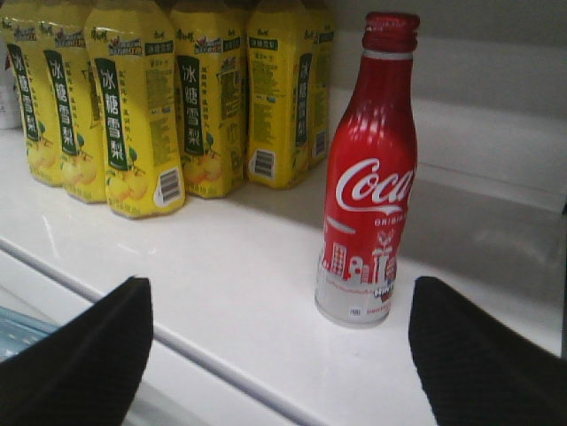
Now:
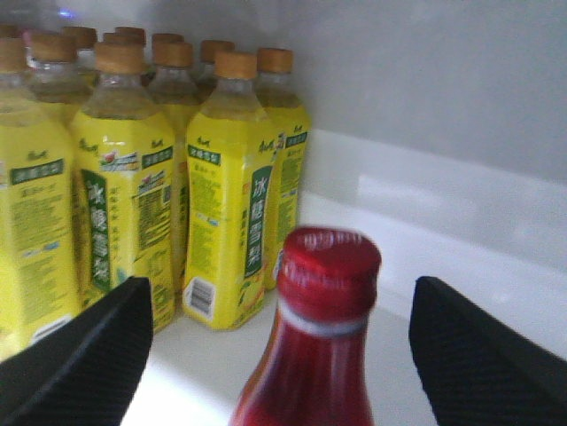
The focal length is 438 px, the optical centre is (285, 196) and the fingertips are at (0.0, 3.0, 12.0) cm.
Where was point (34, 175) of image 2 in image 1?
[157, 50]
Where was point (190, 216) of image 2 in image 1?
[250, 101]
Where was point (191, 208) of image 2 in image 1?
[252, 92]
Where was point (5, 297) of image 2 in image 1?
[142, 145]
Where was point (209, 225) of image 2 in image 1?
[268, 103]
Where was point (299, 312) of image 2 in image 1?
[378, 46]
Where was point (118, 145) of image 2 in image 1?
[207, 31]
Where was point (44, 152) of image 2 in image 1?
[162, 33]
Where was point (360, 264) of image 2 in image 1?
[409, 18]
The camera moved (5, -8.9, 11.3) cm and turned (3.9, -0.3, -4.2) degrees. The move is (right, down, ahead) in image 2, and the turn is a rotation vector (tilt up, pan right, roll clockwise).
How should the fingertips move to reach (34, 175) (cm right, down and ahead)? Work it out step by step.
In image 1: (157, 50)
Lens distortion: small
Corrected for the turn = (157, 50) rotated by (-3.9, 0.3, 4.2) degrees = (172, 74)
Disparity in x = 172 − 34 = 138 px
Pixels from centre = 172 − 285 = -113 px
Depth = (focal length × move right − pixels from centre × move ahead) / disparity = (438 × 5 − (-113) × 11.3) / 138 = (2190 − (-1276.9)) / 138 = 3466.9 / 138 = 25.1 cm
Right of the camera = (x − centre x) × depth / focal length = (34 − 285) × 25.1 / 438 = -14.4 cm
Down from the camera = (y − centre y) × depth / focal length = (175 − 196) × 25.1 / 438 = -1.2 cm
From the fingertips = (right, down, depth) − fingertips = (-14.4, -1.2, 25.1) − (0.0, 3.0, 12.0) = (-14.4, -4.2, 13.1) cm
Would the fingertips close on that exact spot? no
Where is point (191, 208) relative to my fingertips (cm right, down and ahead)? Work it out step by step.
In image 1: (252, 92)
Lens distortion: small
Corrected for the turn = (252, 92) rotated by (-3.9, 0.3, 4.2) degrees = (261, 121)
Disparity in y = 121 − 208 = -87 px
Pixels from centre = 121 − 196 = -75 px
Depth = (focal length × move down − pixels from centre × move ahead) / disparity = (438 × (-8.9) − (-75) × 11.3) / (-87) = (-3898.2 − (-847.5)) / (-87) = -3050.7 / (-87) = 35.1 cm
Right of the camera = (x − centre x) × depth / focal length = (191 − 285) × 35.1 / 438 = -7.5 cm
Down from the camera = (y − centre y) × depth / focal length = (208 − 196) × 35.1 / 438 = 1.0 cm
From the fingertips = (right, down, depth) − fingertips = (-7.5, 1.0, 35.1) − (0.0, 3.0, 12.0) = (-7.5, -2.0, 23.1) cm
Would the fingertips close on that exact spot? no
